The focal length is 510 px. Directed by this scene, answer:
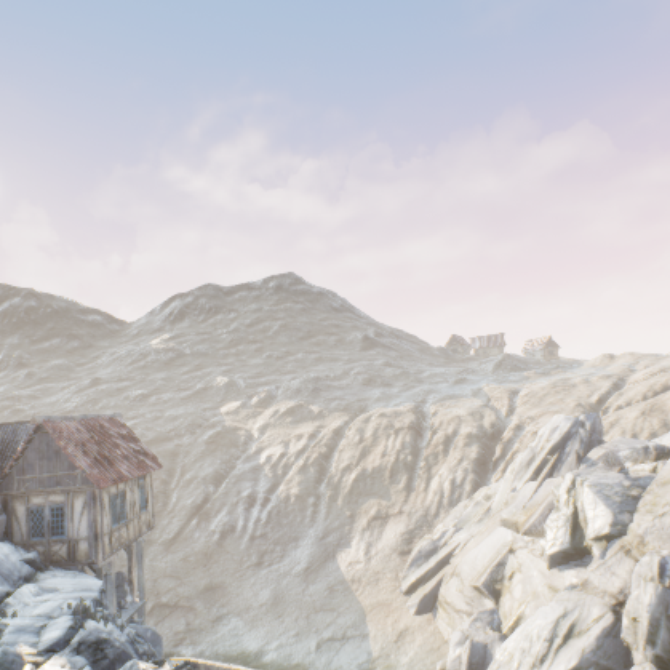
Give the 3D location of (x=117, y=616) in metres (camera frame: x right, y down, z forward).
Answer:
(-6.50, 8.40, 14.49)

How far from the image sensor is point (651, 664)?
63.7 ft

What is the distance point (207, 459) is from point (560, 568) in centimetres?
3967

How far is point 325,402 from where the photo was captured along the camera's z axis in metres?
72.4

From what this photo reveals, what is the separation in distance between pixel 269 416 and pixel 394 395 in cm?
1819

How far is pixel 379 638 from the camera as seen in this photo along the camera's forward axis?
31.0 metres

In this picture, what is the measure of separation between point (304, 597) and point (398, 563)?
7.37 metres

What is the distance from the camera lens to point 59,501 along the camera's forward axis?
786 inches

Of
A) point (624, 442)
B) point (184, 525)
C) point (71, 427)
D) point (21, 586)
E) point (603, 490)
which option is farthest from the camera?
point (184, 525)

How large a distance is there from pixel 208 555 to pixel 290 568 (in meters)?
7.28

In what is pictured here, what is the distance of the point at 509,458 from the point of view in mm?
45970

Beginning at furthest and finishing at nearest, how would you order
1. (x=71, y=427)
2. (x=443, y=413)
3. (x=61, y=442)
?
1. (x=443, y=413)
2. (x=71, y=427)
3. (x=61, y=442)

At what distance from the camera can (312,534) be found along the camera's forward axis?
43542mm

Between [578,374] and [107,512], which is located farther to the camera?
[578,374]

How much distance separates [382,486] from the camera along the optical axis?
4818 centimetres

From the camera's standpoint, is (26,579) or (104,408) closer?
(26,579)

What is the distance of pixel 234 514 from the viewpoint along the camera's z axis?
46.4m

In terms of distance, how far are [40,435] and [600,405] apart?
5047 centimetres

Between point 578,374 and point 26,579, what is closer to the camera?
point 26,579

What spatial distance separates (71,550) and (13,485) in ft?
11.9

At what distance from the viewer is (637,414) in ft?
146

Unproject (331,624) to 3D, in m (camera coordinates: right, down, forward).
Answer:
(-0.37, 18.98, 33.20)

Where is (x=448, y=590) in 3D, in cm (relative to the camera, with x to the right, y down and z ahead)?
(690, 1610, 3259)
